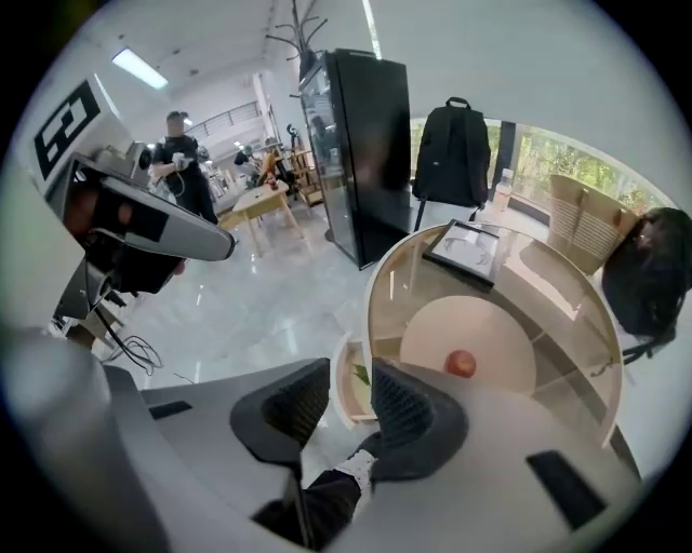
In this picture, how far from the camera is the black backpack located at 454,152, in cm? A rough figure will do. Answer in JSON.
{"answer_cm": 55}

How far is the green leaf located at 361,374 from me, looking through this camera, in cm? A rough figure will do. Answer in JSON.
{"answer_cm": 53}

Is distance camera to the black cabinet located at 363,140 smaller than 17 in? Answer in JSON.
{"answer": false}

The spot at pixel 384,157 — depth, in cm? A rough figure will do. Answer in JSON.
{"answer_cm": 67}

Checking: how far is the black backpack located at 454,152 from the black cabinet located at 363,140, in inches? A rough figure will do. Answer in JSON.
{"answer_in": 16}

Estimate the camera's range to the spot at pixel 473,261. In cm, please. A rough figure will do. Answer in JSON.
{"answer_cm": 29}

